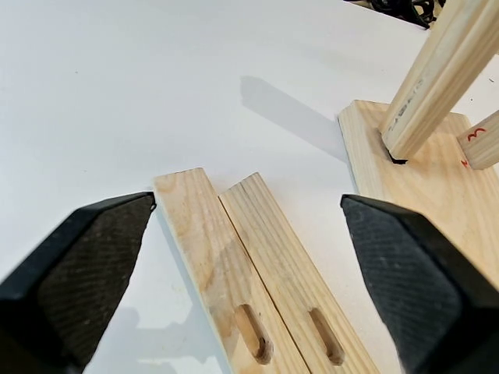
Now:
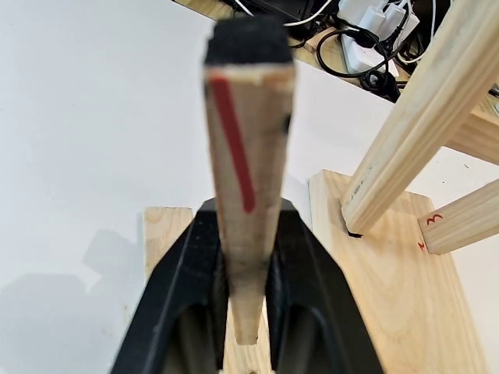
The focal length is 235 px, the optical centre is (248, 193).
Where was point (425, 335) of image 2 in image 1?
[480, 246]
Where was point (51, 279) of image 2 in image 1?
hidden
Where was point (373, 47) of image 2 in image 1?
out of view
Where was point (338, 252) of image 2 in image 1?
[386, 181]
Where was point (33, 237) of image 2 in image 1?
hidden
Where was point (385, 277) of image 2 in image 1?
[435, 199]
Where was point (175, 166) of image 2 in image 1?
[200, 122]
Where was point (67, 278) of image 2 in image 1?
hidden
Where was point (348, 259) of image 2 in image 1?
[396, 186]
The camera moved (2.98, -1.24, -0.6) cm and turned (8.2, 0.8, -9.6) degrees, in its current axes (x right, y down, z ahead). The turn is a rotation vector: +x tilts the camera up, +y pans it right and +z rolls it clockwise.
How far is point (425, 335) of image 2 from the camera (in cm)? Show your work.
Match in image 1: (480, 246)
Lens distortion: small
With the camera's turn undone = (480, 246) rotated by (-8.2, -0.8, 9.6) degrees = (471, 322)
Parallax in x = 471 - 425 = 46 px
Pixels from centre = 471 - 248 = 223 px
Depth = (focal length · move right - pixels from centre · move ahead) / parallax = (235 · 2.98 - 223 · (-0.6)) / 46 = (700.3 - (-133.8)) / 46 = 834.1 / 46 = 18.1 cm
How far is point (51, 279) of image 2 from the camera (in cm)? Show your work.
Match in image 1: hidden, so can't triangulate
Depth by eye ≈ 14.3 cm
